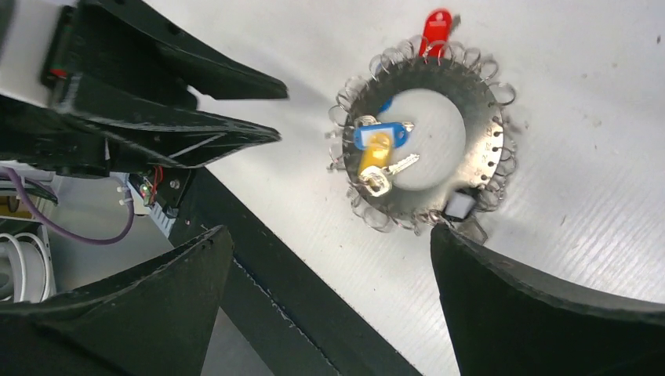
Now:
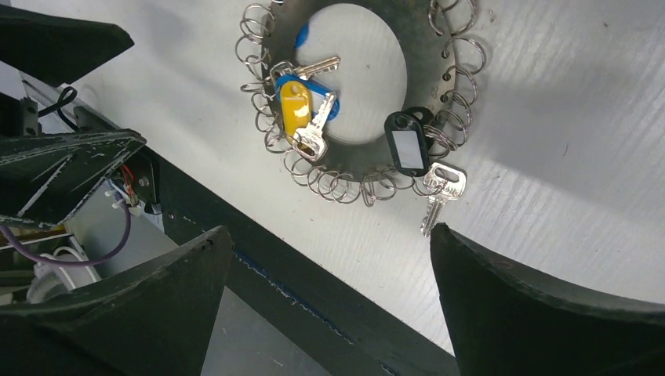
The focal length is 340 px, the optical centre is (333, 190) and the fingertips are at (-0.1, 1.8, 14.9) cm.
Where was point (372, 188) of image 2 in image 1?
[411, 226]
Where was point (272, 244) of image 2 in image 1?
[289, 265]
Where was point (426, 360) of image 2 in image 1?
out of view
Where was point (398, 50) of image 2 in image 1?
[459, 128]
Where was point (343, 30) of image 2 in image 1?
[418, 108]
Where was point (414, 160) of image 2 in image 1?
[456, 207]
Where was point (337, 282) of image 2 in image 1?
[345, 308]
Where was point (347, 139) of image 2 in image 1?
[402, 185]
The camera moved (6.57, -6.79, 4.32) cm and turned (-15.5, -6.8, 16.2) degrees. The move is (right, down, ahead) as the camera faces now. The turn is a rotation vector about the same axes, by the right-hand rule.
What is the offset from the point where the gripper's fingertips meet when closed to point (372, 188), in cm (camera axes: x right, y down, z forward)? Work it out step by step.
In image 1: (411, 226)
Lens distortion: small
Without the rotation = (411, 226) rotated by (15.5, 6.8, -16.2) degrees = (450, 104)
Disparity in y = 104 - 188 = -84 px
Pixels from centre = 104 - 190 = -86 px
Depth = (focal length * move down - pixels from centre * move ahead) / disparity = (340 * (-6.79) - (-86) * 4.32) / (-84) = (-2308.6 - (-371.52)) / (-84) = -1937.08 / (-84) = 23.1 cm
Right of the camera = (x - centre x) * depth / focal length = (372 - 333) * 23.1 / 340 = 2.6 cm
Down from the camera = (y - centre y) * depth / focal length = (188 - 190) * 23.1 / 340 = -0.1 cm
From the fingertips = (right, down, depth) - fingertips = (2.6, -0.1, 23.1) - (-0.1, 1.8, 14.9) = (2.7, -1.9, 8.2) cm
Between the fingers? no
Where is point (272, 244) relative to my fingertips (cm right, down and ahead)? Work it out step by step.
In image 1: (289, 265)
Lens distortion: small
Without the rotation = (289, 265) rotated by (15.5, 6.8, -16.2) degrees = (339, 176)
Disparity in y = 176 - 244 = -68 px
Pixels from centre = 176 - 190 = -14 px
Depth = (focal length * move down - pixels from centre * move ahead) / disparity = (340 * (-6.79) - (-14) * 4.32) / (-68) = (-2308.6 - (-60.48)) / (-68) = -2248.12 / (-68) = 33.1 cm
Right of the camera = (x - centre x) * depth / focal length = (272 - 333) * 33.1 / 340 = -5.9 cm
Down from the camera = (y - centre y) * depth / focal length = (244 - 190) * 33.1 / 340 = 5.3 cm
From the fingertips = (right, down, depth) - fingertips = (-5.9, 5.3, 33.1) - (-0.1, 1.8, 14.9) = (-5.8, 3.5, 18.2) cm
Between the fingers? no
